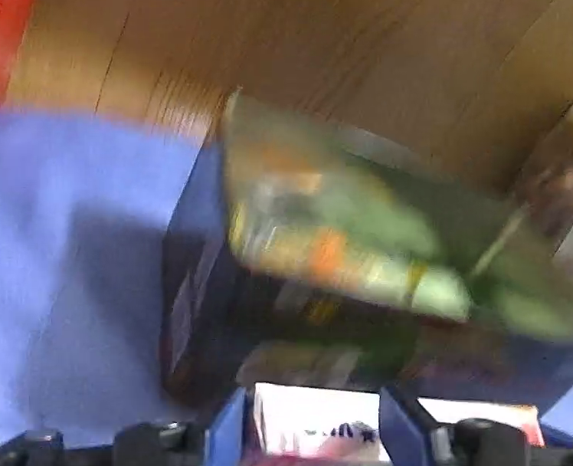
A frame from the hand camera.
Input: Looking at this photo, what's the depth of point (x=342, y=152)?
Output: Roughly 30.2 cm.
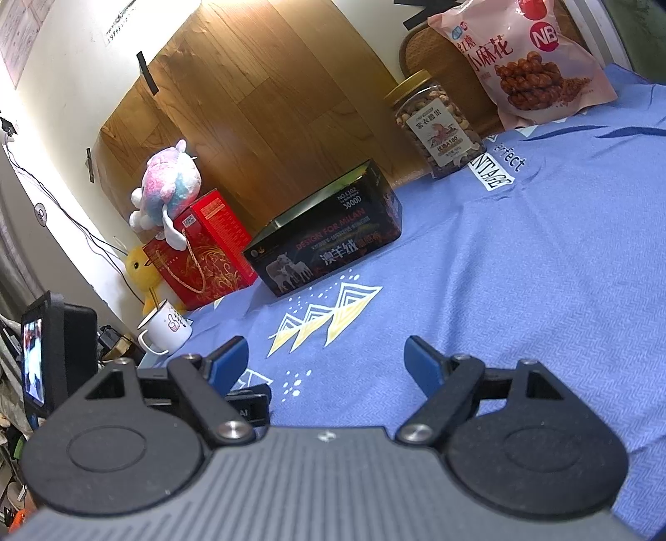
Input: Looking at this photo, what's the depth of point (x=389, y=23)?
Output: Roughly 32.4 cm.
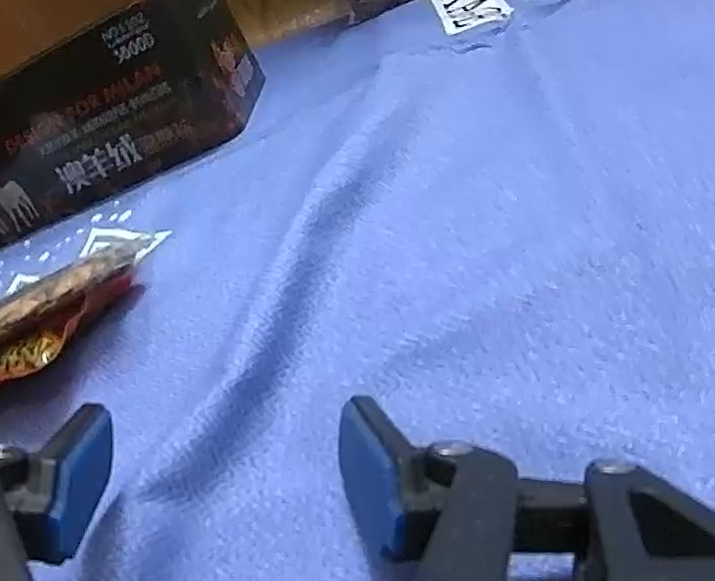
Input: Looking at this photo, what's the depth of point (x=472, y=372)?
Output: Roughly 15.6 cm.
